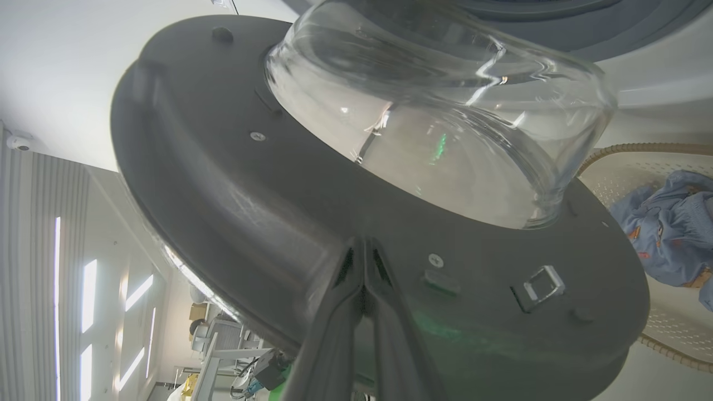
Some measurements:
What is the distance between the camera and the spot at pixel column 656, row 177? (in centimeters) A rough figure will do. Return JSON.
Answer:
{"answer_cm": 37}
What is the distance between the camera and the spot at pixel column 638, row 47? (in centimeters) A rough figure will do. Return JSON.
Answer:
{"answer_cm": 25}
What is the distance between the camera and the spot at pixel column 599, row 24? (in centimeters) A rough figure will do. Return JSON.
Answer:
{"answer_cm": 27}
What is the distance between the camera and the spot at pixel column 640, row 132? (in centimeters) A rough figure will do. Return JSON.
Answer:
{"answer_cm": 39}
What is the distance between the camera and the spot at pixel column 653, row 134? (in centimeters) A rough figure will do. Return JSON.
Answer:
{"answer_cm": 37}
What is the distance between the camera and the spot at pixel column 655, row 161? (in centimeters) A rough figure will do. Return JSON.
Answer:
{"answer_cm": 36}
